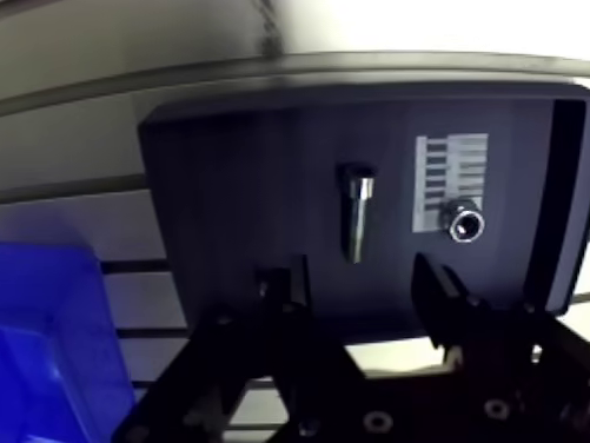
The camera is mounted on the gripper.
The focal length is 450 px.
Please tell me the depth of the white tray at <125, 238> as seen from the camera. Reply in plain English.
This photo doesn't show any white tray.
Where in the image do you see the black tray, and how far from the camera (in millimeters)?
<210, 153>, 201 millimeters
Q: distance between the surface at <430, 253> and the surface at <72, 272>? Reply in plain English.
Straight line: 185 millimeters.
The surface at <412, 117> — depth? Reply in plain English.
It's 193 millimeters away.
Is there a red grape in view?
No.
